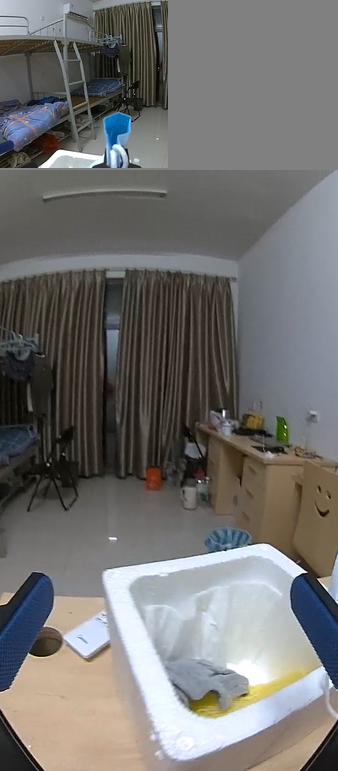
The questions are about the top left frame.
### What's the z-distance of the blue face mask seen at <117, 131> from the camera?
~0.10 meters

### Depth of the point at <132, 48> from the viewer?
~3.34 meters

### Give me the depth of the point at <136, 123>.
~2.41 meters

### Give me the range from the camera to the point at <51, 90>.
~2.91 meters

### Which is closer: the point at <65, 122>, the point at <141, 86>?
the point at <65, 122>

### Checking: how far is the point at <131, 27> from my camera right now?
~3.30 meters

### How far back from the lens is the point at <22, 137>?
~1.19 meters

